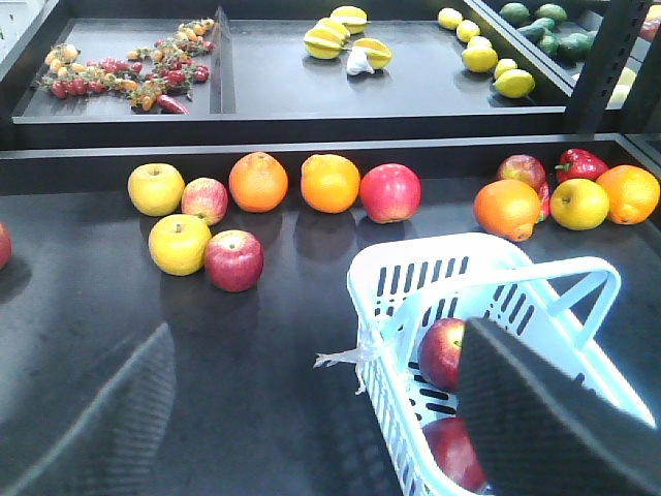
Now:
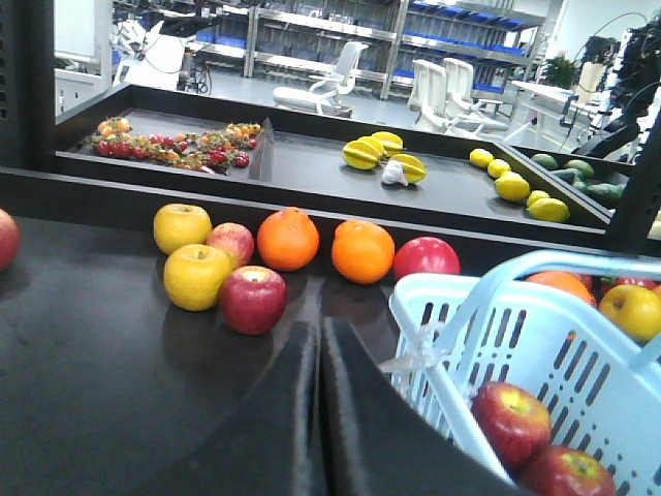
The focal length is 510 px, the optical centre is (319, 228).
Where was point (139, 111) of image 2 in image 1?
[82, 21]
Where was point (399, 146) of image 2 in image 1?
[363, 20]
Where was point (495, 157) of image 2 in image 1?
[463, 17]
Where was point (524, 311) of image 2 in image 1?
[466, 257]
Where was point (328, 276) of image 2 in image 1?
[302, 209]
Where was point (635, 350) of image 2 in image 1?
[554, 297]
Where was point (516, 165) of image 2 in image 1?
[485, 26]
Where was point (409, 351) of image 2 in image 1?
[361, 343]
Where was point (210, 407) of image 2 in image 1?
[213, 371]
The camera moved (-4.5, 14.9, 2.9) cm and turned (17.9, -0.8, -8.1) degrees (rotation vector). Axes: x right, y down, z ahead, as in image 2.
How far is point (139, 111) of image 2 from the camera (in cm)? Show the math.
Match in image 1: (82, 21)
Lens distortion: small
Without the rotation = (82, 21) rotated by (-17.9, 0.8, 8.1) degrees = (127, 163)
Shift in y = 163 - 111 = 52 px
Pixels from centre = 163 - 228 = -65 px
Depth = (focal length * move down - pixels from centre * move ahead) / shift = (510 * 14.9 - (-65) * 2.9) / 52 = (7599 - (-188.5)) / 52 = 7787.5 / 52 = 149.8 cm
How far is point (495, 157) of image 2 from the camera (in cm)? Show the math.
Match in image 1: (463, 17)
Lens distortion: small
Without the rotation = (463, 17) rotated by (-17.9, 0.8, 8.1) degrees = (476, 207)
Shift in y = 207 - 157 = 50 px
Pixels from centre = 207 - 228 = -21 px
Depth = (focal length * move down - pixels from centre * move ahead) / shift = (510 * 14.9 - (-21) * 2.9) / 50 = (7599 - (-60.9)) / 50 = 7659.9 / 50 = 153.2 cm
